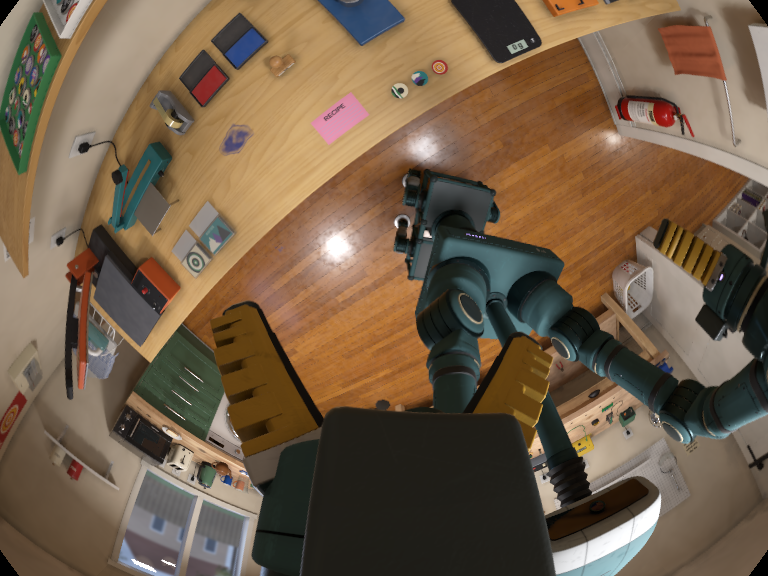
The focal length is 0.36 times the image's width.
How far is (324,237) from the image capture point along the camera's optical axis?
67.12 inches

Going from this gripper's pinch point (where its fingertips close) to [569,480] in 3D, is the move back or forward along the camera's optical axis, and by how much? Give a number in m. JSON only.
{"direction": "forward", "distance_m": 0.171}

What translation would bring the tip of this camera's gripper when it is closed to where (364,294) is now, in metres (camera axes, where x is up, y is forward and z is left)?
(-0.019, 1.812, 0.136)

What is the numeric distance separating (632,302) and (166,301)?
352.3cm

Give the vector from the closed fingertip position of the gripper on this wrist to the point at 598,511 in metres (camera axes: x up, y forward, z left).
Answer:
(-0.268, 0.077, -0.281)

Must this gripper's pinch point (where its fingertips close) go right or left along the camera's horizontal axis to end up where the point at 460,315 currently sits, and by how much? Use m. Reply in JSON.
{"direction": "right", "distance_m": 0.139}

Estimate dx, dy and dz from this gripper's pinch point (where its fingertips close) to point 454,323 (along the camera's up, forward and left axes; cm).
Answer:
(-3.9, 36.6, -12.7)

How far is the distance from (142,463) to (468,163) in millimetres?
3325

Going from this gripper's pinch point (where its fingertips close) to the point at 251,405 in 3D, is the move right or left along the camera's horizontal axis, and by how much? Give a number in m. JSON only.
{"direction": "left", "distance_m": 0.040}

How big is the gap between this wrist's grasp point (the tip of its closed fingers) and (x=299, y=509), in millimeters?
89

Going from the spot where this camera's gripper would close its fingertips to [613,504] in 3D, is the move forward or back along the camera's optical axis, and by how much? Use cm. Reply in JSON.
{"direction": "forward", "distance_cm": 7.3}

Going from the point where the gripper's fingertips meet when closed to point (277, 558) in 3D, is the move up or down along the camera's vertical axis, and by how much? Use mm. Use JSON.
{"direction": "down", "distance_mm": 28}

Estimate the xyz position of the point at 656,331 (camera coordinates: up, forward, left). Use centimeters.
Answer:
(-44.7, 188.3, -280.1)

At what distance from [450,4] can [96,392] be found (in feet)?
10.391

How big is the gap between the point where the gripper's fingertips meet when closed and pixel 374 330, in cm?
201.5

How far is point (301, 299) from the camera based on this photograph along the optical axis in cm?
195.5

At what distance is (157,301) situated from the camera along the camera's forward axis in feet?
2.552

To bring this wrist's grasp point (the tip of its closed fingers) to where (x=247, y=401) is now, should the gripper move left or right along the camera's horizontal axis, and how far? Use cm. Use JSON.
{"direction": "left", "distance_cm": 4.2}

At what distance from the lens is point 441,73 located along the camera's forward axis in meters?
0.531

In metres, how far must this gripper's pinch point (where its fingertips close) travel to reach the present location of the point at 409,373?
2.405
